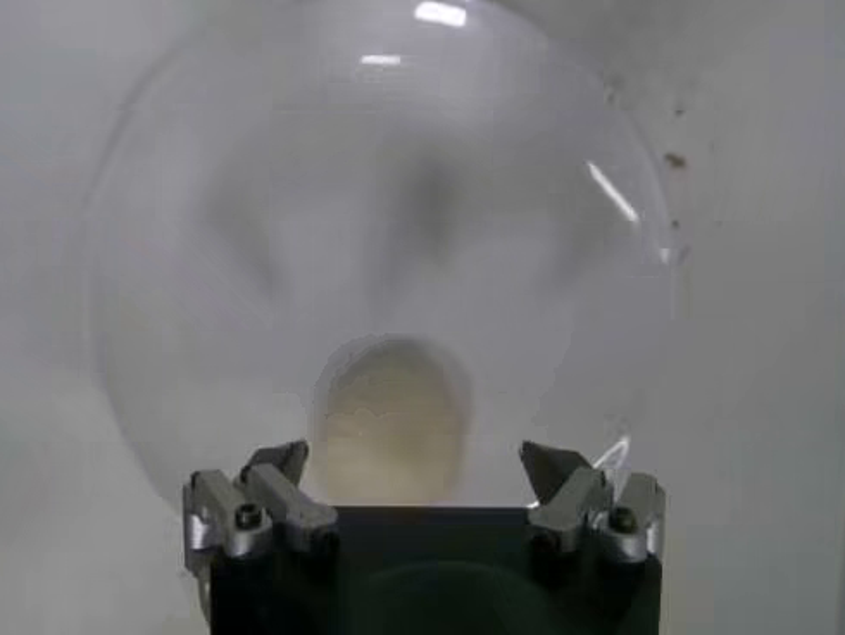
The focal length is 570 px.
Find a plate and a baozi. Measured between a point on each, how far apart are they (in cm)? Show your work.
Plate: at (383, 259), depth ~ 31.4 cm
Baozi: at (387, 418), depth ~ 31.3 cm
Gap across the image ~ 8.8 cm
Depth gap = 31.4 - 31.3 = 0.1 cm
Straight-line distance = sqrt(gap across the image**2 + depth gap**2) = sqrt(8.8**2 + 0.1**2) = 8.8 cm
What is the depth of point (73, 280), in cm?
29.6
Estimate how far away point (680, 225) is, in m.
0.342
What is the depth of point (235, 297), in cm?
30.1
